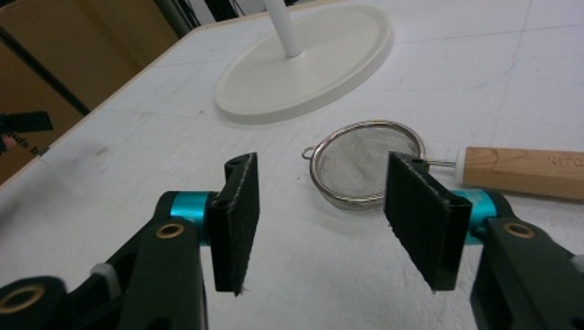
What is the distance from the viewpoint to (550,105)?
0.564ft

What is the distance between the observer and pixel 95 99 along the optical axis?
5.572 feet

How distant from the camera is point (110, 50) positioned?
169.9 cm

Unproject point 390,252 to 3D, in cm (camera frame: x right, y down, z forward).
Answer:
(5.0, 4.4, 15.1)

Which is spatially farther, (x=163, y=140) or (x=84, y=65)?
(x=84, y=65)

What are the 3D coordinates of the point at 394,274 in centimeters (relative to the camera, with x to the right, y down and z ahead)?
(4.9, 5.3, 14.3)

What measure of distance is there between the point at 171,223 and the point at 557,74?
0.771 ft

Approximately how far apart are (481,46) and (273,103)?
0.17 meters

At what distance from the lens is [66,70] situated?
62.47 inches

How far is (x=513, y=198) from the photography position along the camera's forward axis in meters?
0.14

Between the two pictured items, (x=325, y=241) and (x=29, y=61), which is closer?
(x=325, y=241)

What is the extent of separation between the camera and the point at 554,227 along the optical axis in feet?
0.42

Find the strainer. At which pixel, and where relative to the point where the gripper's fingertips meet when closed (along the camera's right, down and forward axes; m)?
[368, 164], offset (0.041, -0.007, 0.084)

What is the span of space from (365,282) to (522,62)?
0.19 meters

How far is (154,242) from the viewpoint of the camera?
6.5 cm

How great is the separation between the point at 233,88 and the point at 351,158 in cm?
18.6

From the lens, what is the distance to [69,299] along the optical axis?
0.05 meters

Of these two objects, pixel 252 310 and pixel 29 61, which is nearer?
pixel 252 310
